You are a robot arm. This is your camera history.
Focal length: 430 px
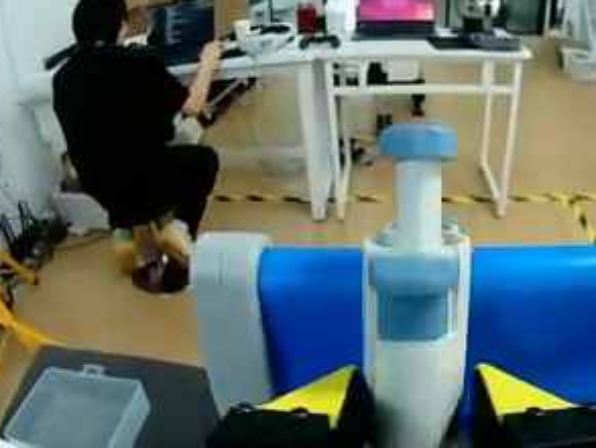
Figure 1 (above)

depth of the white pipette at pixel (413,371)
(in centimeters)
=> About 8.8cm
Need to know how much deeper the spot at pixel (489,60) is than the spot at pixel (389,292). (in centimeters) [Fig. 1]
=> About 125.5cm
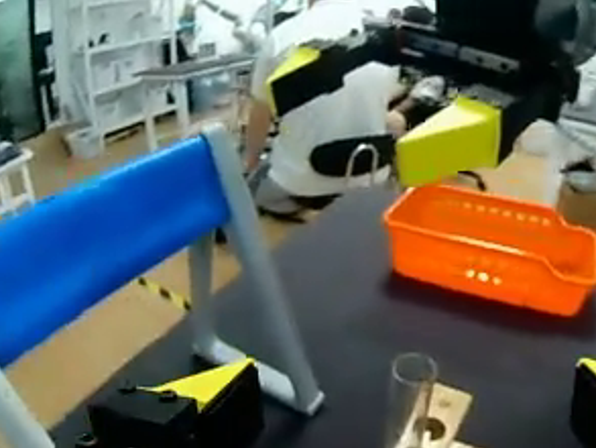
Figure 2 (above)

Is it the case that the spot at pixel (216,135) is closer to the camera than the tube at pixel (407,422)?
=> No
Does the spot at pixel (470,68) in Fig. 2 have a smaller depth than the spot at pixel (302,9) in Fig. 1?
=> Yes
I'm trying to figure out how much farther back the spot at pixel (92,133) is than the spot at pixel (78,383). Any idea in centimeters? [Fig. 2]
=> About 240.0cm
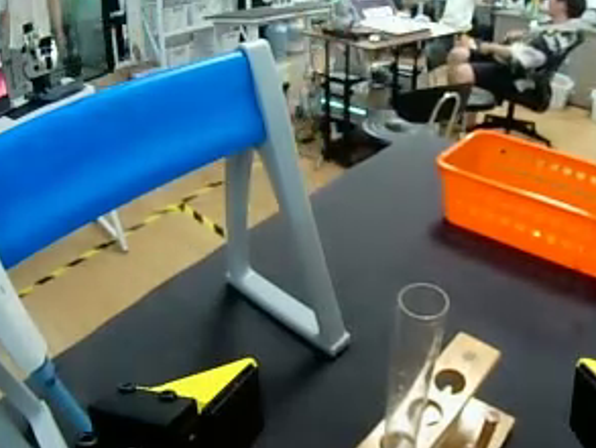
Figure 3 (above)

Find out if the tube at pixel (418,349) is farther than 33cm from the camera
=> No
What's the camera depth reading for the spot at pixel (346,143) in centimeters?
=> About 270.4cm
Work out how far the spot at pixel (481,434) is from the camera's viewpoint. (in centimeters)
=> About 24.5cm
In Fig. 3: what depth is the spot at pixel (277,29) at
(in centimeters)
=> About 468.2cm
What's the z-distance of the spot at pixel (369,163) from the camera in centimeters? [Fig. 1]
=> About 228.7cm
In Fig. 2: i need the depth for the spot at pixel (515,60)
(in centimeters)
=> About 17.6cm
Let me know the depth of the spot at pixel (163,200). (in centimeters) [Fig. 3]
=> About 225.3cm
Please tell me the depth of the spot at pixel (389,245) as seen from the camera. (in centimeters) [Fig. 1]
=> About 9.3cm
